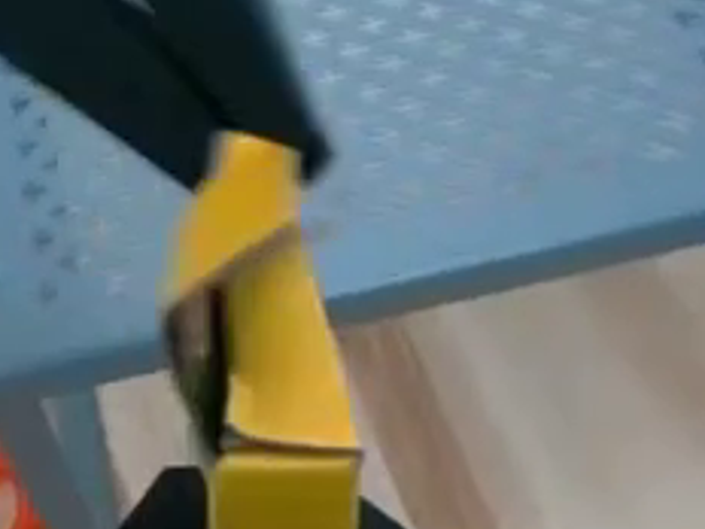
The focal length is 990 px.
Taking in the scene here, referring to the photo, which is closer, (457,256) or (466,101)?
(457,256)

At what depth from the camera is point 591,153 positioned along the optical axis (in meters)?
0.245

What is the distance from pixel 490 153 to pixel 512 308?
0.552 ft

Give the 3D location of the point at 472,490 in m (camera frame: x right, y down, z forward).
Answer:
(0.041, 0.080, 0.358)

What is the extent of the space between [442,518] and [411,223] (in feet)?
0.510

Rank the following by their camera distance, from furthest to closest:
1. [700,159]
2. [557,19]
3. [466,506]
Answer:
[466,506], [557,19], [700,159]

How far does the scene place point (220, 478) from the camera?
0.213 ft

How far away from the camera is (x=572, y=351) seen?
39.3 cm

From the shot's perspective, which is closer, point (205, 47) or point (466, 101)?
point (205, 47)

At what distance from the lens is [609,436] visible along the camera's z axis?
14.66 inches

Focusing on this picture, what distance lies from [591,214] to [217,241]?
0.165 metres

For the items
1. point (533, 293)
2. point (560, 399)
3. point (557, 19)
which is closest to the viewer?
point (557, 19)

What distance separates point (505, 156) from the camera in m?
0.244

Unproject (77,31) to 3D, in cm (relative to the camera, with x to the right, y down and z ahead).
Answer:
(-2.3, -1.9, 8.0)

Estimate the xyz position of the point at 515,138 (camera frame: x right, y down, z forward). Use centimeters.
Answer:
(3.6, -2.9, 24.7)

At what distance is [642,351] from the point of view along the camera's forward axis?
394 mm

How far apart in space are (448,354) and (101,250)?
193mm

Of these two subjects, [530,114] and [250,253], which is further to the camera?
[530,114]

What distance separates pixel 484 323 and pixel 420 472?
0.069m

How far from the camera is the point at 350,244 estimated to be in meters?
0.228

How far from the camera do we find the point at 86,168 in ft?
0.791

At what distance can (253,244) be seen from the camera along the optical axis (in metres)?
0.082

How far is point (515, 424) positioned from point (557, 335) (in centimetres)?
4.2
